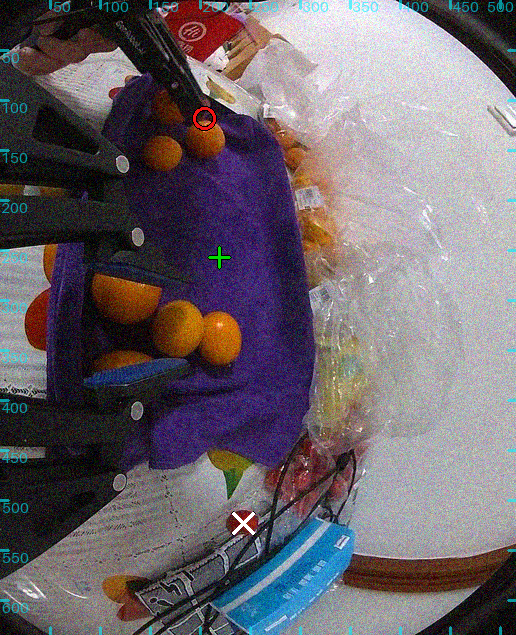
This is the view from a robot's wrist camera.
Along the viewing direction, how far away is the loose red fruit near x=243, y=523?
Roughly 15.5 cm.

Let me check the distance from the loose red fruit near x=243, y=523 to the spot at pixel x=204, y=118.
About 41.1 cm.

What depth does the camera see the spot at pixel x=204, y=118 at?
20.8 cm, roughly.

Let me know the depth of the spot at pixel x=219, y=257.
The camera is 20.5 cm from the spot at pixel x=219, y=257.

